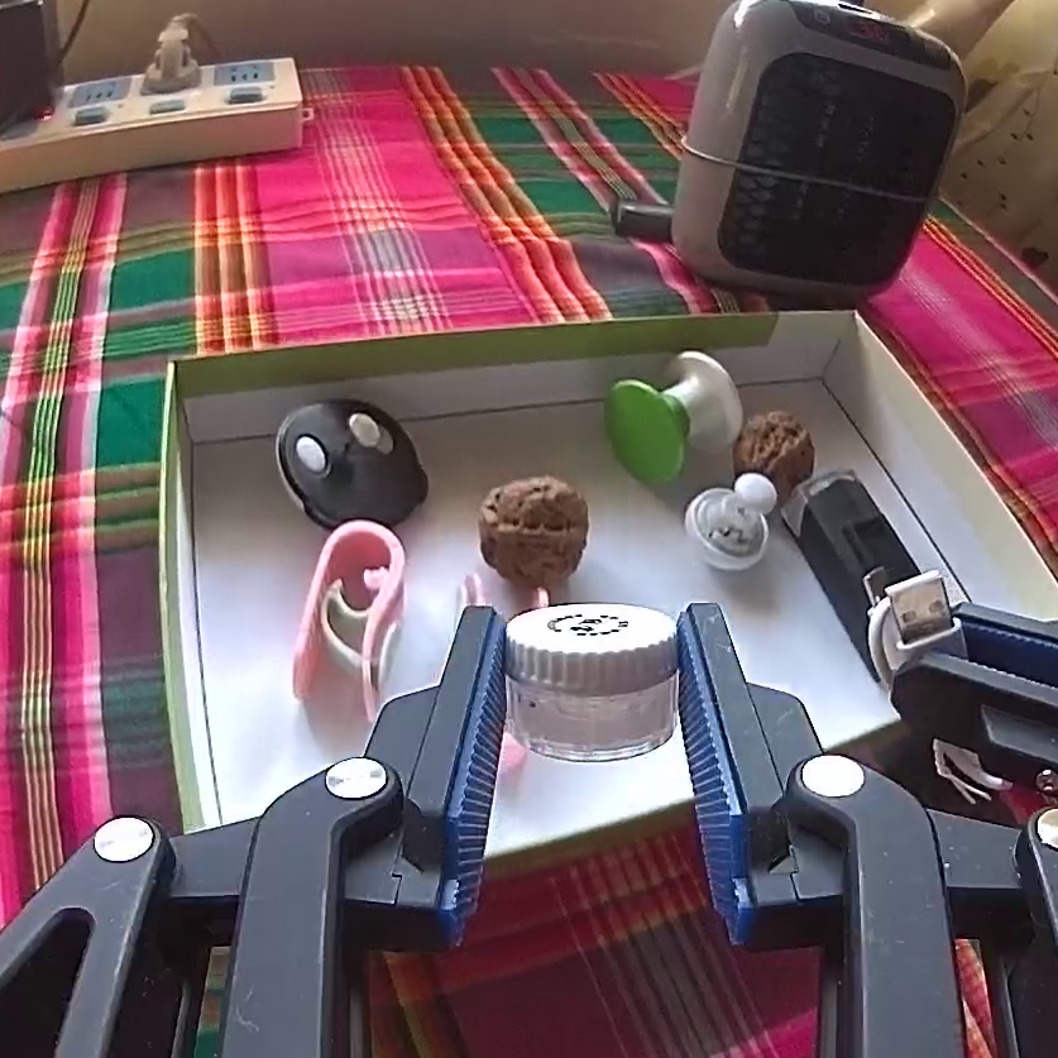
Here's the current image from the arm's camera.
> Would a robot that believes the white power strip @ 240,109 is further left than the walnut @ 535,520 in this view be mistaken?
No
> If the image were cropped to keep only x >= width / 2, would the white power strip @ 240,109 be cut out?
Yes
